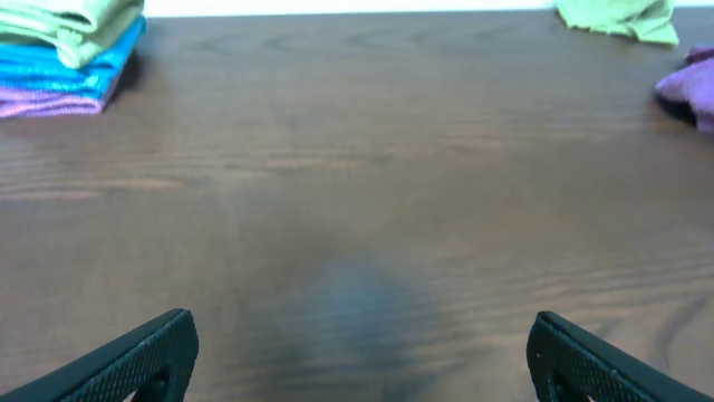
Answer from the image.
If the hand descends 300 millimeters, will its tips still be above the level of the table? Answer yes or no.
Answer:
no
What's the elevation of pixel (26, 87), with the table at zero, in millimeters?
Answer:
26
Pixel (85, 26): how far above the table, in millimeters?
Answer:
69
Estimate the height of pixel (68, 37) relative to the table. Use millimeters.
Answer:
64
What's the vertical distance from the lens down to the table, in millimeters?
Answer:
221
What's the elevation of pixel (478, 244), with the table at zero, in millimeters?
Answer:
0
